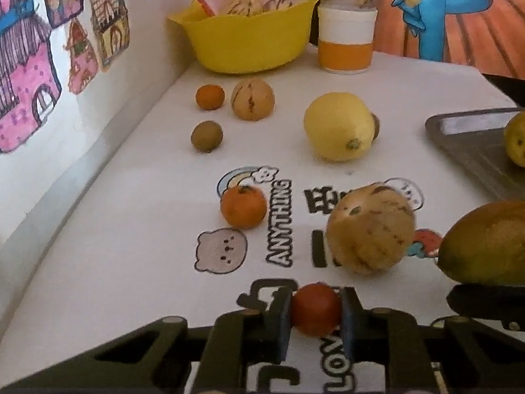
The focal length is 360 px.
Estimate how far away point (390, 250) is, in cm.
17.1
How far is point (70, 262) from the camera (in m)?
0.189
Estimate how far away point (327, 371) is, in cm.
14.9
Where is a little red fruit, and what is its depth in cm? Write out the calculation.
Pixel: (314, 308)
Edges: (317, 282), (317, 337)
Apparent size = 337 - 282 = 55 px
Actual size ≈ 2.3 cm
Depth = focal length * actual size / apparent size = 360 * 2.3 / 55 = 15.1 cm
